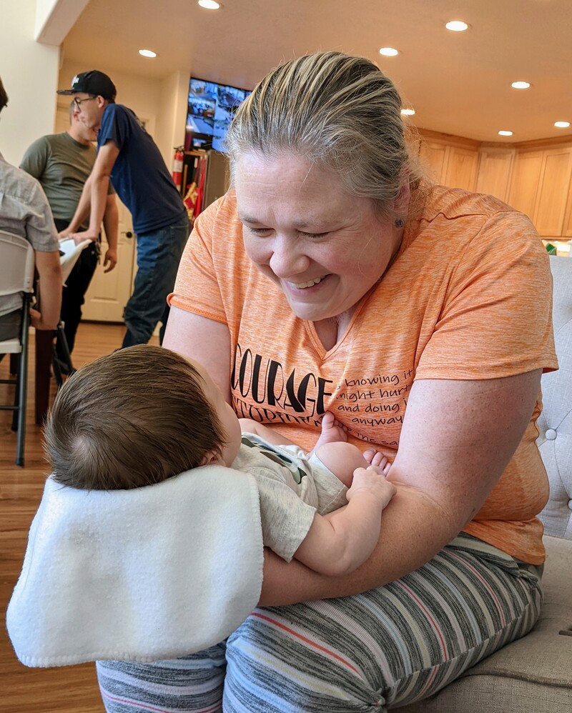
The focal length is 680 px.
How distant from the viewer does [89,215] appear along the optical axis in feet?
13.7

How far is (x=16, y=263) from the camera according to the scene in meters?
2.66

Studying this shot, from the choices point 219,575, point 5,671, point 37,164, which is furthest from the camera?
point 37,164

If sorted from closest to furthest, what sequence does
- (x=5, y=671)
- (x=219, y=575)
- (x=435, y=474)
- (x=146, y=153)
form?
1. (x=219, y=575)
2. (x=435, y=474)
3. (x=5, y=671)
4. (x=146, y=153)

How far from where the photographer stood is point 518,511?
104 cm

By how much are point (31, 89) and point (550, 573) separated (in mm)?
5223

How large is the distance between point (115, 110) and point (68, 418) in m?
3.03

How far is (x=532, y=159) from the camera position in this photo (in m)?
8.04

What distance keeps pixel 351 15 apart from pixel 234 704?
16.0 ft

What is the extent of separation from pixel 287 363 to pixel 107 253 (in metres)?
3.41

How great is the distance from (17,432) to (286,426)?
94.4 inches

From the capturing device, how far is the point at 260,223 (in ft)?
3.15

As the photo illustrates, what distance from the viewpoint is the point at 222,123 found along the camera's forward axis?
23.1ft

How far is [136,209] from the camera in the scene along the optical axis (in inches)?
142

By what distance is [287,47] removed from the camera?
5.74 meters

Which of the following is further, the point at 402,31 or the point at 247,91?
the point at 247,91

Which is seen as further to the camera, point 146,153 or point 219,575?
point 146,153

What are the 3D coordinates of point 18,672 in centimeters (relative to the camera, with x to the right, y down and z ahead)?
(-60, 71, 153)

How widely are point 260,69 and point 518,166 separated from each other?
352cm

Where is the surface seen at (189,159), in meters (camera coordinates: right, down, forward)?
(-0.97, -1.97, 6.85)

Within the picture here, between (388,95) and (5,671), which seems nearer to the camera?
(388,95)

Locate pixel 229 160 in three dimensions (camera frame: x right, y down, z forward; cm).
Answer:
(-9, -30, 103)

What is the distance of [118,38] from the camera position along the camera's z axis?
597cm
